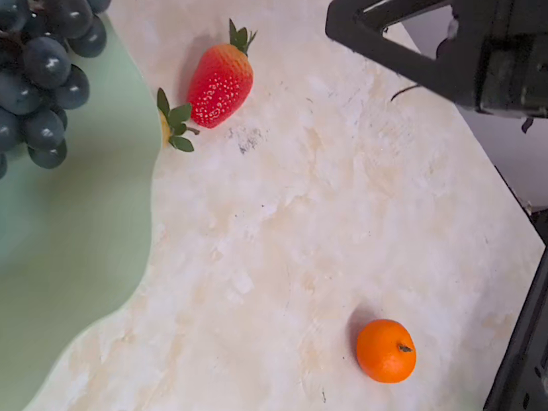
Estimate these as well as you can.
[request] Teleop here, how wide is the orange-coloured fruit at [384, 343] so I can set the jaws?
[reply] 4.0 centimetres.
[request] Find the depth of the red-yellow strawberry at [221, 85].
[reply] 29.7 centimetres.
